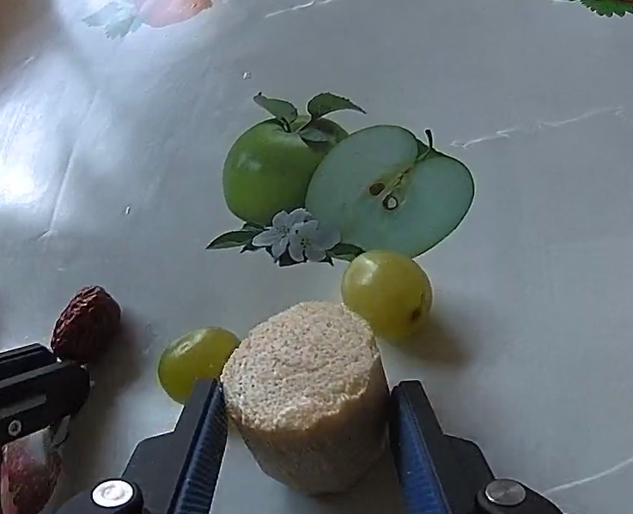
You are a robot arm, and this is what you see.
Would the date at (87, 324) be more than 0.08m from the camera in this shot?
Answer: yes
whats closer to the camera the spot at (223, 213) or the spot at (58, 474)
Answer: the spot at (58, 474)
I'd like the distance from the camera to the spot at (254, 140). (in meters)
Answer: about 0.203m
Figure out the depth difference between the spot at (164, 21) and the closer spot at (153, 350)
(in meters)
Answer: about 0.094m
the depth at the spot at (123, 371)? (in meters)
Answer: about 0.167m
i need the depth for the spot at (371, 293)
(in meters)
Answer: about 0.139m
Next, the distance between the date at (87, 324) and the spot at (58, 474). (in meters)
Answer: about 0.053m
